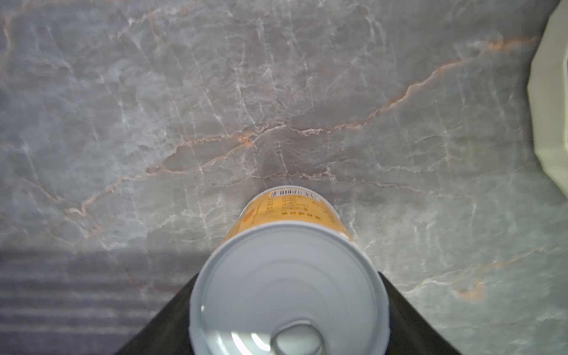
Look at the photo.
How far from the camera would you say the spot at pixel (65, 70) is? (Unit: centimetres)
12.5 cm.
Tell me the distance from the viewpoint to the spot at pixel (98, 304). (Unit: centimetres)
14.3 cm.
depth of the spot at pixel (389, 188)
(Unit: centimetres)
12.8 cm.
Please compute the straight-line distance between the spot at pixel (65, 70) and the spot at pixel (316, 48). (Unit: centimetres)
15.7 cm.
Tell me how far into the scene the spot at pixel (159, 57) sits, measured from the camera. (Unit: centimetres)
12.2 cm.
